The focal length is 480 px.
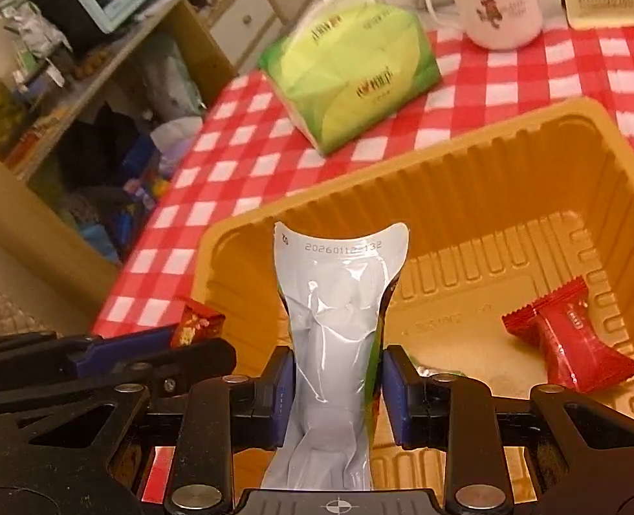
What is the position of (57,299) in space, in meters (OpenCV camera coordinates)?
(-0.674, 0.112, 1.127)

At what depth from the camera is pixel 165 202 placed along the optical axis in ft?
1.678

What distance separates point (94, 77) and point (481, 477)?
98.2 cm

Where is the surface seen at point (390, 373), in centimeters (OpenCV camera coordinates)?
(1.8, 2.9, 11.8)

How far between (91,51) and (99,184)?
12.74 inches

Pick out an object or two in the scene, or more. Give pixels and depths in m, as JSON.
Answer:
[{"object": "red wrapped candy", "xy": [566, 341], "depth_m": 0.210}]

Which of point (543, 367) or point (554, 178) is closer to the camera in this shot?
point (543, 367)

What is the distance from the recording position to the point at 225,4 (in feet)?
3.661

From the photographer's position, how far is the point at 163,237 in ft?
1.553

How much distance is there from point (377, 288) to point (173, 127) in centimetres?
104.9

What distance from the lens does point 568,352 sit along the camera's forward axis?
20.6 centimetres

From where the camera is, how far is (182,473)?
64 mm

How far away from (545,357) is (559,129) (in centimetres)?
13.2

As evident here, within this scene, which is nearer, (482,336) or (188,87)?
(482,336)

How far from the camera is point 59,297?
3.702 feet

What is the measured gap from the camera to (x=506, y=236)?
0.968 feet

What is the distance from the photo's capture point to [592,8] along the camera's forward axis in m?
0.365

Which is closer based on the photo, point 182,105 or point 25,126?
point 25,126
